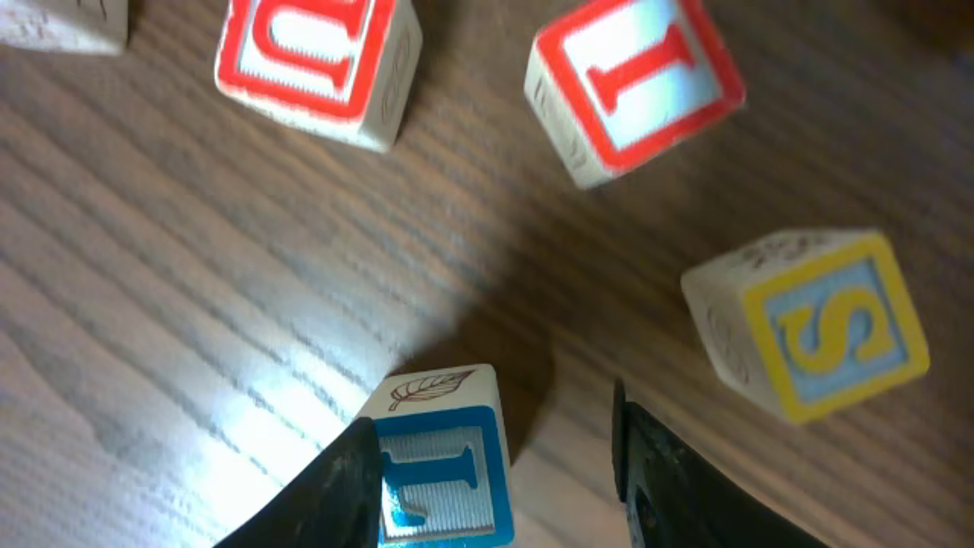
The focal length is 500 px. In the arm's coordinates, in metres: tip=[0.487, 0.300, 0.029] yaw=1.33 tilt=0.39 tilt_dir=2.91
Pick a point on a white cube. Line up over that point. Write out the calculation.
White cube: pixel (434, 408)
Spot straight below the gripper: (481, 448)
Gap right in the picture ≈ -0.009 m
Gap up in the picture ≈ 0.007 m
Picture right, in the arm's axes = (cos(yaw), sin(yaw)) = (cos(1.33), sin(1.33)) = (0.238, 0.971)
Picture up, in the arm's axes = (-sin(yaw), cos(yaw)) = (-0.971, 0.238)
Move = gap right × picture right + gap up × picture up = -0.009 × (0.238, 0.971) + 0.007 × (-0.971, 0.238) = (-0.009, -0.007) m
Goal = tip + move = (0.487, 0.300) + (-0.009, -0.007) = (0.478, 0.293) m
Length of the move = √((-0.009)² + (-0.007)²) = 0.011 m
Lined up before moving (within 0.02 m)? 0.011 < 0.02, so yes
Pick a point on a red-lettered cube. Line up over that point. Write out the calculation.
Red-lettered cube: pixel (633, 82)
Spot straight below the gripper: (481, 448)
Gap right in the picture ≈ 0.028 m
Gap up in the picture ≈ 0.070 m
Picture right, in the arm's axes = (cos(yaw), sin(yaw)) = (cos(1.33), sin(1.33)) = (0.238, 0.971)
Picture up, in the arm's axes = (-sin(yaw), cos(yaw)) = (-0.971, 0.238)
Move = gap right × picture right + gap up × picture up = 0.028 × (0.238, 0.971) + 0.070 × (-0.971, 0.238) = (-0.061, 0.044) m
Goal = tip + move = (0.487, 0.300) + (-0.061, 0.044) = (0.426, 0.344) m
Length of the move = √((-0.061)² + 0.044²) = 0.075 m
Lined up before moving (within 0.02 m)? 0.075 ≥ 0.02, so no
